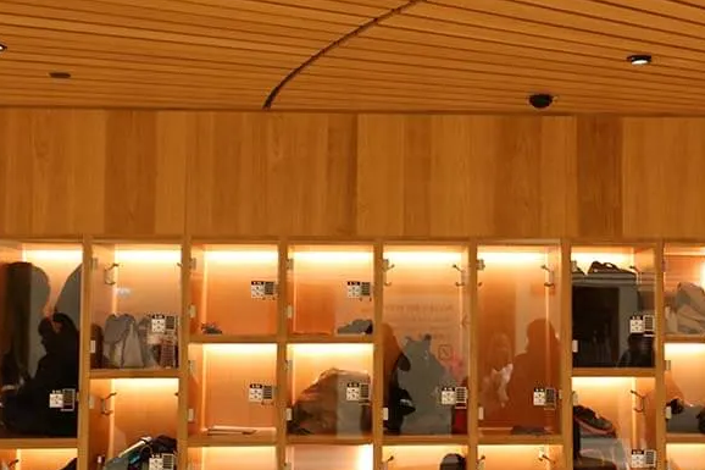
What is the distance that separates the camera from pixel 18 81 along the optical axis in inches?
215

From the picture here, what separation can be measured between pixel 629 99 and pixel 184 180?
239 cm

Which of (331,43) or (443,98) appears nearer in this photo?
(331,43)

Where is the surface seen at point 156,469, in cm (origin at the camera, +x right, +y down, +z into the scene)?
(-103, 123, 600)

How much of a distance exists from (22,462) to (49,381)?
0.46 meters

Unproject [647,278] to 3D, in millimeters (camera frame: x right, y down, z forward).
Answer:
(1629, 243, 6130)

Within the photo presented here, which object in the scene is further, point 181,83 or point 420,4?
point 181,83

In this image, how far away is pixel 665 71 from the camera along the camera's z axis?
5093 mm

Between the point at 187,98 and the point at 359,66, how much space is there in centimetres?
116

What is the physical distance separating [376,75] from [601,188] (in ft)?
5.26

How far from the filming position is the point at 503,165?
613 cm

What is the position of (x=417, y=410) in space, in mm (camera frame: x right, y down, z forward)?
(354, 948, 6058)

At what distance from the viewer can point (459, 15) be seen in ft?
13.8

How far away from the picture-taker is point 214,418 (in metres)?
6.17

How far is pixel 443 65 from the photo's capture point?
5.02 m

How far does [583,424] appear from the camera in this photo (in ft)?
19.8

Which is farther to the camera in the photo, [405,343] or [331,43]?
[405,343]

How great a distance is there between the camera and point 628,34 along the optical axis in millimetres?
4454

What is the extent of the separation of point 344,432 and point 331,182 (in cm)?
135

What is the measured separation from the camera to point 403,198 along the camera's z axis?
6102 millimetres

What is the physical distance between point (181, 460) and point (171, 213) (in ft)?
4.30
